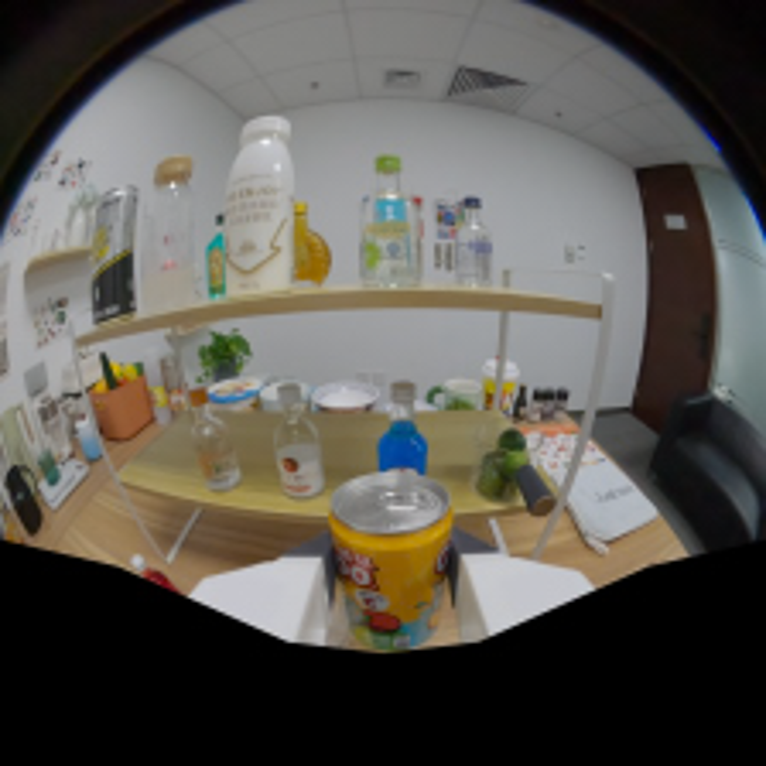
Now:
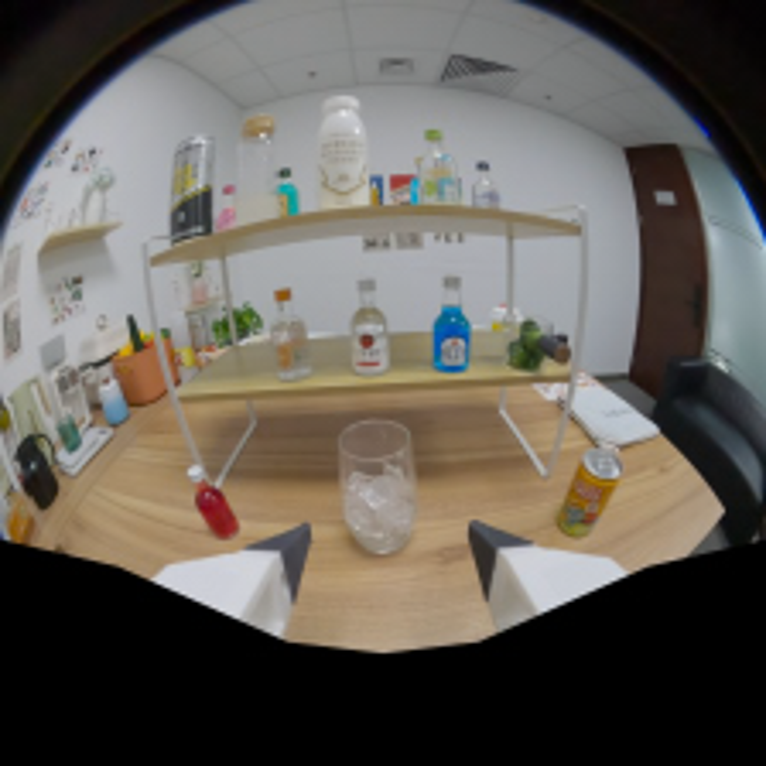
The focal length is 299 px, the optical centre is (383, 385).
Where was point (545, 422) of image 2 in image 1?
hidden
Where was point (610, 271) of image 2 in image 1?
[616, 302]
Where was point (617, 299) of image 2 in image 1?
[622, 330]
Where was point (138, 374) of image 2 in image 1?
[113, 411]
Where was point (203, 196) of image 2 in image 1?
[121, 264]
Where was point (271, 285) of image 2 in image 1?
hidden
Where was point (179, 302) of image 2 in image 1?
hidden
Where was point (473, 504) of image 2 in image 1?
hidden
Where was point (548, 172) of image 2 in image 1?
[557, 197]
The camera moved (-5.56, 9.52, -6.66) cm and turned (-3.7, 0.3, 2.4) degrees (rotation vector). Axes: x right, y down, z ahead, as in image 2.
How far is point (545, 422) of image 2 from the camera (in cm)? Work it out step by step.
Match in image 1: hidden, so can't triangulate
Depth by eye ≈ 49.3 cm
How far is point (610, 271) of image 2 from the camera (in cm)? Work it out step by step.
Match in image 1: (616, 302)
Lens distortion: too large to triangulate
Depth by eye ≈ 192.8 cm
